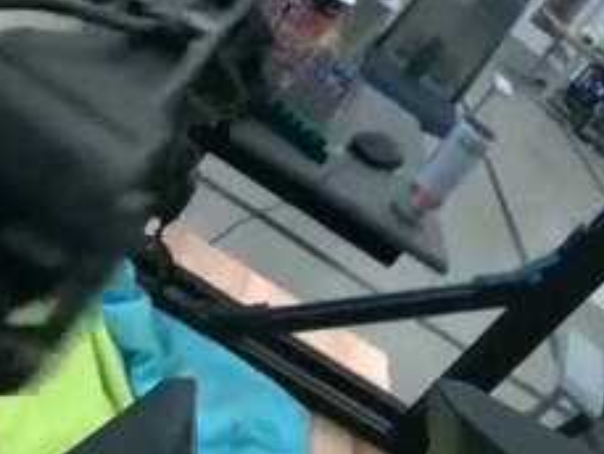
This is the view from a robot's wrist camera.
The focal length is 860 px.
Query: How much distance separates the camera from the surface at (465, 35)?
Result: About 355 centimeters
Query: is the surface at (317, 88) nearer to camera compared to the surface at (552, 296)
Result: No
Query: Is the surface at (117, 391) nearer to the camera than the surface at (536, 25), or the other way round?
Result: The surface at (117, 391)
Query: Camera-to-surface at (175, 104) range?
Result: About 31 centimeters
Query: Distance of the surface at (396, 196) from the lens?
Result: About 127 centimeters
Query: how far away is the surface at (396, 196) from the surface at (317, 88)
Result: About 20 centimeters
